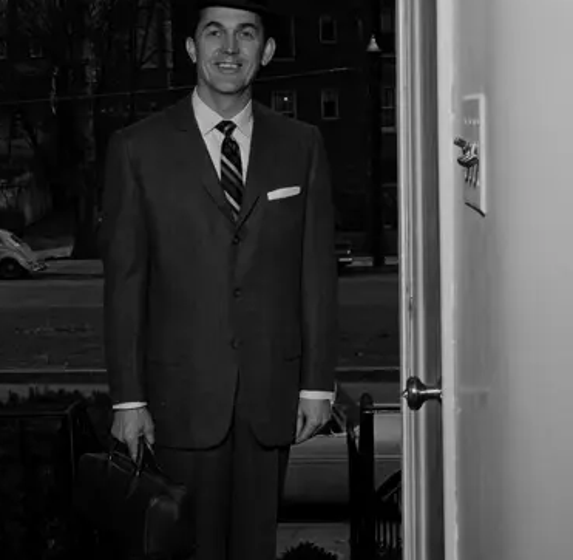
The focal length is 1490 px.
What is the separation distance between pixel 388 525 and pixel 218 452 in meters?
1.70

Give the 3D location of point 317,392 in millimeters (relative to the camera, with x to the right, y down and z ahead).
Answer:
(85, 309, 4100)

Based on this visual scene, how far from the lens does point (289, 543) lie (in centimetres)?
863

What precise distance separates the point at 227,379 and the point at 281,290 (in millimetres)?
290

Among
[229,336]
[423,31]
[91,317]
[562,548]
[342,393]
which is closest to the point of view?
[562,548]

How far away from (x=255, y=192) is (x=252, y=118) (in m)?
0.24

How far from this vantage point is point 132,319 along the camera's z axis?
13.2 feet

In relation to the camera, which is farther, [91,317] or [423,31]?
[91,317]

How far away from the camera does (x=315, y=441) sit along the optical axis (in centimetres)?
1298

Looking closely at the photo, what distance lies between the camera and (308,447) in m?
12.7

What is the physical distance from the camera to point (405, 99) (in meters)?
3.48

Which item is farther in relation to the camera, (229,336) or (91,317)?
(91,317)

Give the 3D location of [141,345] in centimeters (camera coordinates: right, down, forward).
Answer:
(-40, 18, 405)

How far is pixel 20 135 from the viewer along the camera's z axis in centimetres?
1723

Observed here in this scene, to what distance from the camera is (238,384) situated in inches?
159

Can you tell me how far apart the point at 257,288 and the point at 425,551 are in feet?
3.17

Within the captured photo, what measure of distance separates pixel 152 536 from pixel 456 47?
180 cm

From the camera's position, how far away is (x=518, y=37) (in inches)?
76.7

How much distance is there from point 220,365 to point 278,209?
1.50 feet

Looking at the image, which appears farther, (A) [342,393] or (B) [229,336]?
(A) [342,393]

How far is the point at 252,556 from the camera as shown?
13.5ft

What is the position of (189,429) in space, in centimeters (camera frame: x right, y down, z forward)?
(-26, 41, 403)

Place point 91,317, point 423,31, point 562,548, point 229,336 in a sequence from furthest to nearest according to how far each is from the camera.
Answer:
1. point 91,317
2. point 229,336
3. point 423,31
4. point 562,548
